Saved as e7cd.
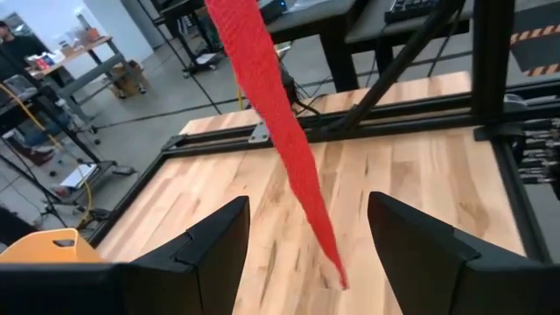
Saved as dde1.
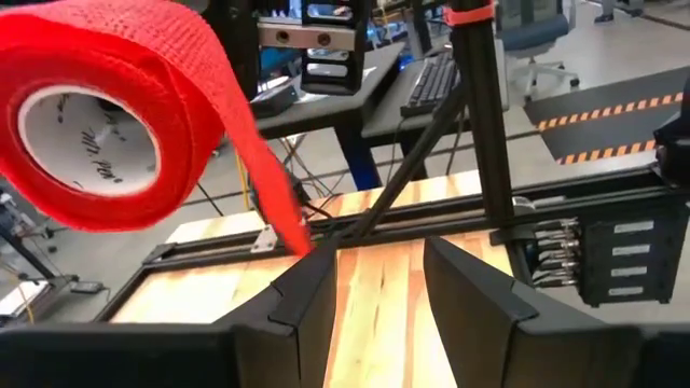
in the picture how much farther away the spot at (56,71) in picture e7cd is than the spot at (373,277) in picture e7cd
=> 123 in
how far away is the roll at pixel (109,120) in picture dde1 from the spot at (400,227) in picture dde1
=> 21 in
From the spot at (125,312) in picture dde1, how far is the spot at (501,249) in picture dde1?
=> 28 in
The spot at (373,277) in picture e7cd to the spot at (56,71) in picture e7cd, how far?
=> 175 in
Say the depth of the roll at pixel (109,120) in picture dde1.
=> 4 in
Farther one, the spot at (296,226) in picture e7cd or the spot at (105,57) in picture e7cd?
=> The spot at (105,57) in picture e7cd
